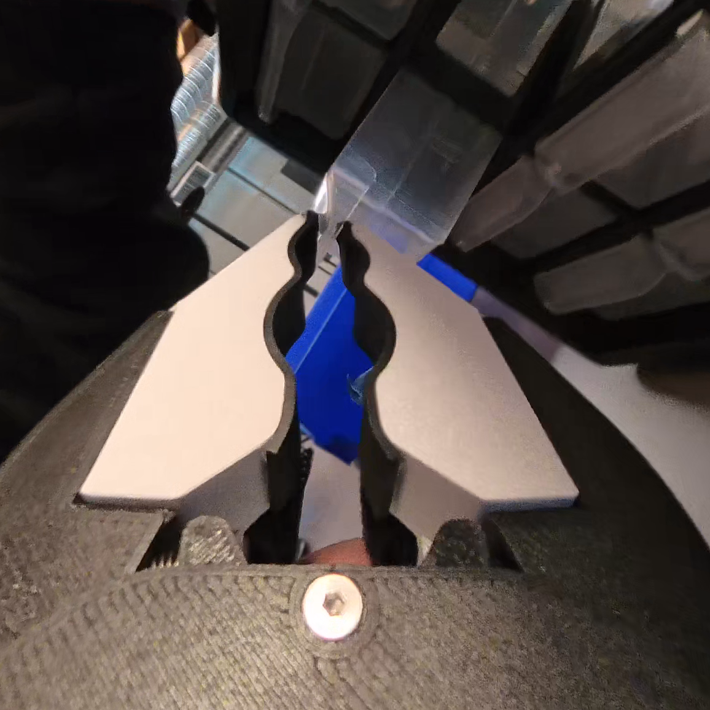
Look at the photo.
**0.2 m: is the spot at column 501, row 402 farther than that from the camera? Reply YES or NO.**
NO

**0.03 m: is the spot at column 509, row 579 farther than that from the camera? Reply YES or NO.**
YES

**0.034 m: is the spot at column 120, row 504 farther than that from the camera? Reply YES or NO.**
YES

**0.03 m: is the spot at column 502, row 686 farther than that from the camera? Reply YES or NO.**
YES

